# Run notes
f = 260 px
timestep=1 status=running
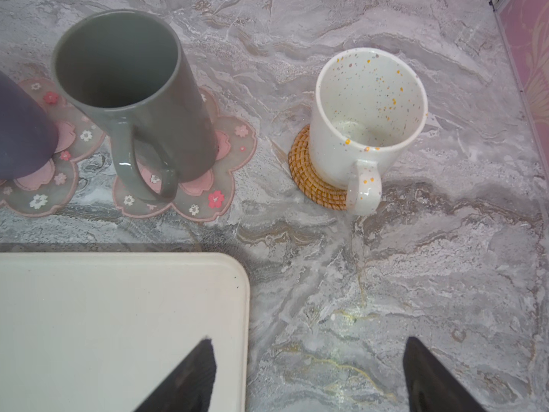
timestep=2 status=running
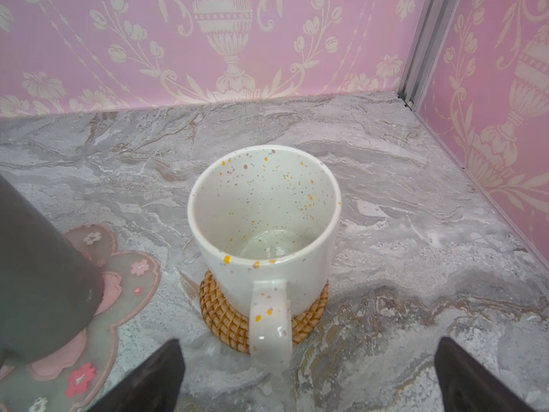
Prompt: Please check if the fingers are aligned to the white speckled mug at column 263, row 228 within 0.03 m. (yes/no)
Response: No.

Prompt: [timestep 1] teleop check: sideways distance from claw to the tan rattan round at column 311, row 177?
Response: Right by 0.008 m.

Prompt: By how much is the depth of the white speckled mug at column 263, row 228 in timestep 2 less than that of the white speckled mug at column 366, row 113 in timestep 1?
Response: 0.040 m.

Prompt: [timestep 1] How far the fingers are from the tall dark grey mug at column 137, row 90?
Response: 0.250 m.

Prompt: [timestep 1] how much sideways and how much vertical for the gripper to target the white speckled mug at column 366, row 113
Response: Right by 0.067 m, up by 0.046 m.

